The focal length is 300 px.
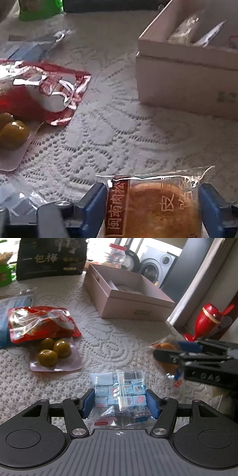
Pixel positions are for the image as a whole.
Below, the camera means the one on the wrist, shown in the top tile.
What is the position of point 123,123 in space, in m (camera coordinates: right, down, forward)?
(0.004, 0.004, 0.273)

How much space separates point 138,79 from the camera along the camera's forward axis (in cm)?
27.6

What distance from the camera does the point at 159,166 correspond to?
0.746 ft

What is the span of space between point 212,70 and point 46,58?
0.770ft

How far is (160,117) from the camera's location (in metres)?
0.27

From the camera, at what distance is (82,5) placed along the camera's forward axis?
50.2 cm

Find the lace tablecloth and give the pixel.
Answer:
[188,137]

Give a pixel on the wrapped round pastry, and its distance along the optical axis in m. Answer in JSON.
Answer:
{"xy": [154, 229], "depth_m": 0.125}

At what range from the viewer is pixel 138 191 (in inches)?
5.34

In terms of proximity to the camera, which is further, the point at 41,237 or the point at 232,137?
the point at 232,137

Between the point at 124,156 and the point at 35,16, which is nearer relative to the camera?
the point at 124,156

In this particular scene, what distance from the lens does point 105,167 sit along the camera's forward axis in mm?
234

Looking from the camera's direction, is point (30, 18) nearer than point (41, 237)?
No

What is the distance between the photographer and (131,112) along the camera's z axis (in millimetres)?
283

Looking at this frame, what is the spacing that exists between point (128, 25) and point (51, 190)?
309 millimetres

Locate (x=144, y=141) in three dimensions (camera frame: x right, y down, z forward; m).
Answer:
(0.021, 0.019, 0.251)

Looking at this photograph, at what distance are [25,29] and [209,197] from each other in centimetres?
45.1

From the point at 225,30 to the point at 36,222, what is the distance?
385 mm

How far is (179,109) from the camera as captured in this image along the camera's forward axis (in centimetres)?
27.9
